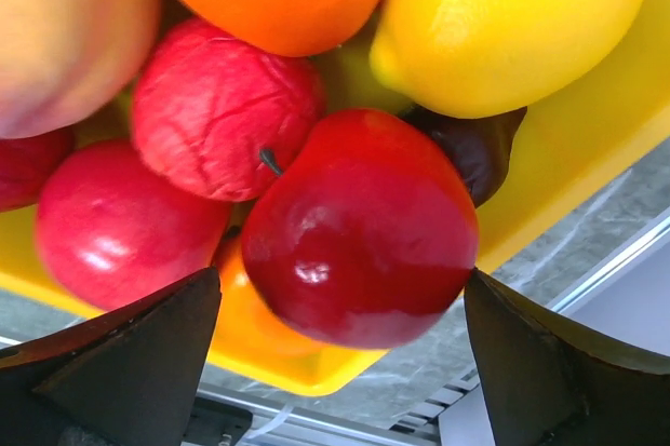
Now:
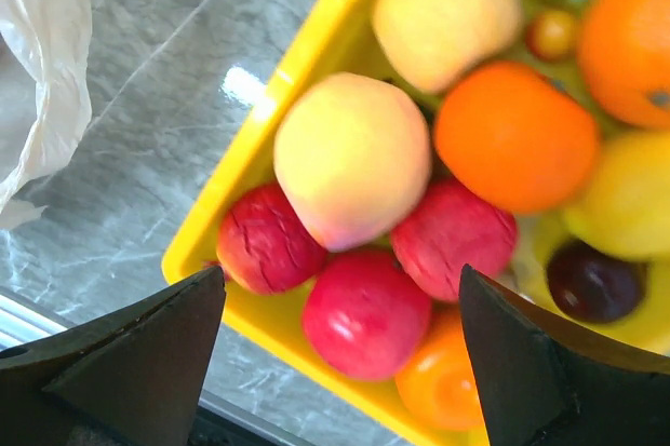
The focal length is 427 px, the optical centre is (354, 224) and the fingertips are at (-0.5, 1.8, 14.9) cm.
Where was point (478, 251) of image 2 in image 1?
[242, 125]
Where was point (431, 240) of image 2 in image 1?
[164, 113]
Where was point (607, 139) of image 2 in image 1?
out of view
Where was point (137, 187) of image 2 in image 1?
out of view
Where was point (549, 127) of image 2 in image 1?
out of view
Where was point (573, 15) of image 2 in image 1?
out of view
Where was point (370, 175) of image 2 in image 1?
out of view
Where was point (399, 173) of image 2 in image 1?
[44, 0]
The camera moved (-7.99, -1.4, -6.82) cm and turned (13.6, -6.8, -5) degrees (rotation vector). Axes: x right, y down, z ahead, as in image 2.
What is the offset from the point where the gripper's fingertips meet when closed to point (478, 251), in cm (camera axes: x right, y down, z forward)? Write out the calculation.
Match in image 1: (242, 125)
Lens distortion: small
Without the rotation = (242, 125) rotated by (-13.6, 6.8, 5) degrees = (301, 222)
Shift in x = 301 − 478 = -177 px
Pixels from centre = 301 − 354 = -53 px
Depth = (focal length × move right − pixels from centre × move ahead) ÷ shift = (427 × (-7.99) − (-53) × (-6.82)) ÷ (-177) = (-3411.73 − 361.46) ÷ (-177) = -3773.19 ÷ (-177) = 21.3 cm
Right of the camera = (x − centre x) × depth ÷ focal length = (478 − 354) × 21.3 ÷ 427 = 6.2 cm
Down from the camera = (y − centre y) × depth ÷ focal length = (251 − 224) × 21.3 ÷ 427 = 1.3 cm
Offset = (right, down, depth) − fingertips = (6.2, 1.3, 21.3) − (-0.5, 1.8, 14.9) = (6.7, -0.5, 6.4) cm
Would closing now pinch that exact spot? no
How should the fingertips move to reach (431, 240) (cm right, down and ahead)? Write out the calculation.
Match in image 1: (164, 113)
Lens distortion: small
Without the rotation = (164, 113) rotated by (-13.6, 6.8, 5) degrees = (233, 206)
Shift in x = 233 − 431 = -198 px
Pixels from centre = 233 − 354 = -121 px
Depth = (focal length × move right − pixels from centre × move ahead) ÷ shift = (427 × (-7.99) − (-121) × (-6.82)) ÷ (-198) = (-3411.73 − 825.22) ÷ (-198) = -4236.95 ÷ (-198) = 21.4 cm
Right of the camera = (x − centre x) × depth ÷ focal length = (431 − 354) × 21.4 ÷ 427 = 3.9 cm
Down from the camera = (y − centre y) × depth ÷ focal length = (240 − 224) × 21.4 ÷ 427 = 0.8 cm
Offset = (right, down, depth) − fingertips = (3.9, 0.8, 21.4) − (-0.5, 1.8, 14.9) = (4.4, -1.0, 6.5) cm
Would closing now pinch that exact spot? no
